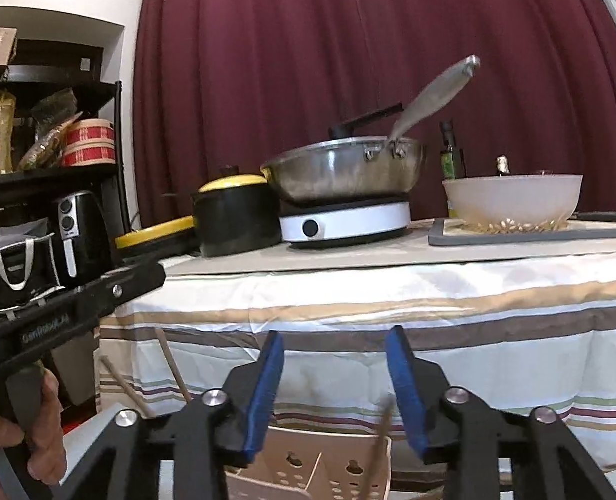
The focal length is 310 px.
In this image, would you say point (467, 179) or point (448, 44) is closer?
point (467, 179)

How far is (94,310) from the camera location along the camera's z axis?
0.13m

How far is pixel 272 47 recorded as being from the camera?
0.89 metres

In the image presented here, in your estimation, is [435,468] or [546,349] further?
[435,468]

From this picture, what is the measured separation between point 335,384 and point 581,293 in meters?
0.33

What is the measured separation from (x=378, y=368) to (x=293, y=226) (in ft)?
0.91

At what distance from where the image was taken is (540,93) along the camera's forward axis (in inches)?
22.54

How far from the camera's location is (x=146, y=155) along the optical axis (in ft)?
3.51

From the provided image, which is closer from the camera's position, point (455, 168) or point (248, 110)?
point (455, 168)

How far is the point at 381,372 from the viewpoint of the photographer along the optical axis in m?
0.35

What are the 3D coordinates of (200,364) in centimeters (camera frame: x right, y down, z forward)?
(-19.5, 20.2, 49.7)

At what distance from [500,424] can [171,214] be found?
1235mm

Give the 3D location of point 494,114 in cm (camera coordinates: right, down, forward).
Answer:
(49.7, -37.9, 66.3)

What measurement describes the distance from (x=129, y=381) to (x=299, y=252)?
58.9 centimetres

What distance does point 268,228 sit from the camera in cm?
67.8

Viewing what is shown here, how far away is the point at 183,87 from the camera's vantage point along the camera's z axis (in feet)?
3.35

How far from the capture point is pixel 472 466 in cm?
4.6
